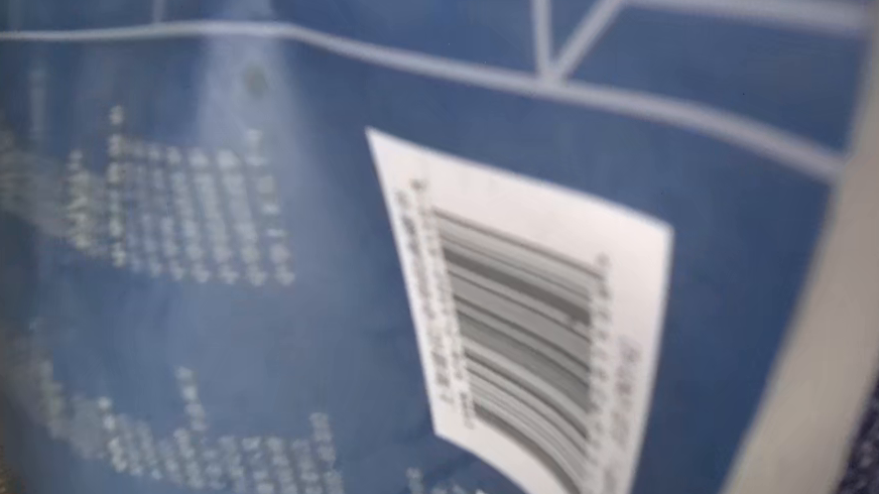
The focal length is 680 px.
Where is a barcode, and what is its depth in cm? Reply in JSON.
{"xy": [523, 291], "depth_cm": 6.6}
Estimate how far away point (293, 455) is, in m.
0.093
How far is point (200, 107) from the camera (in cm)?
7.6
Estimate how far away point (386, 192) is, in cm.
7.1
